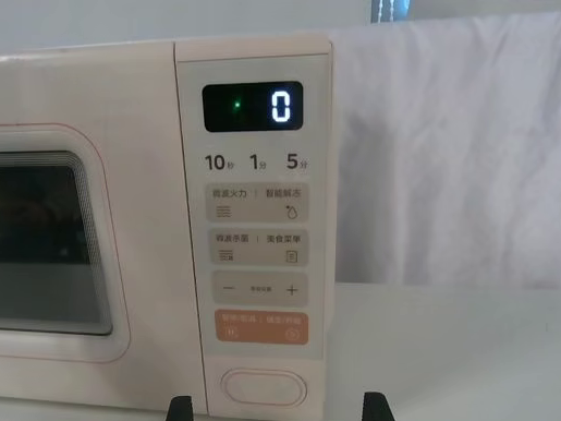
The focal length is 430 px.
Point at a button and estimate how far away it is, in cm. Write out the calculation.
Location: (264, 387)
Endpoints: (221, 385), (306, 389)
Span in the image = sqrt((306 - 221)^2 + (389 - 385)^2) = 85 px
Physical span ≈ 5.8 cm
Distance from the camera = focal length * physical span / span in the image = 430 * 5.8 / 85 = 29.3 cm
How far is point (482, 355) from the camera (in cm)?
38.8
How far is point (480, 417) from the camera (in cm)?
31.6
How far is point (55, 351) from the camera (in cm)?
30.8
